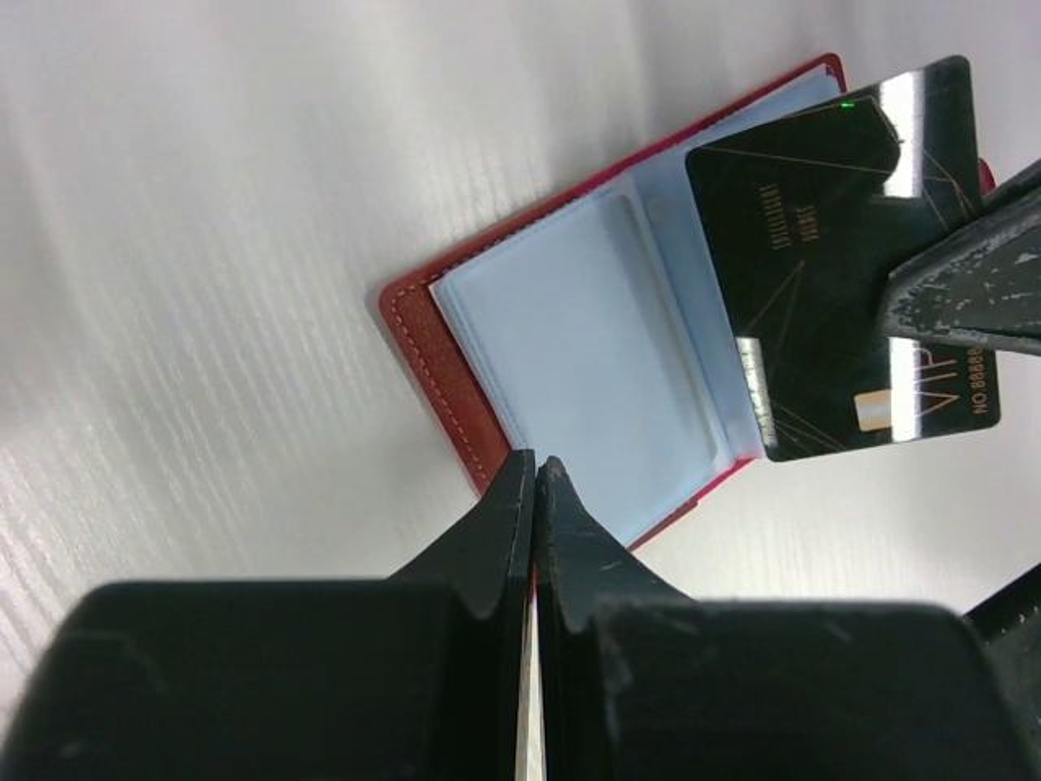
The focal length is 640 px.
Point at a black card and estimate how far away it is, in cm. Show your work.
Location: (818, 199)
Opposite edges: (825, 105), (882, 443)
Apparent size = sqrt((882 - 825)**2 + (443 - 105)**2) = 343 px
Physical size ~ 8.0 cm
Depth = focal length * physical size / apparent size = 640 * 8.0 / 343 = 14.9 cm
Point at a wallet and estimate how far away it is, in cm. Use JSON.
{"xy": [570, 334], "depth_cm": 16.6}
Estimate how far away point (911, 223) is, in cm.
13.4
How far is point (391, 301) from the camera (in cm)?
15.2
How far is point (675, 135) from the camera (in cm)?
17.5
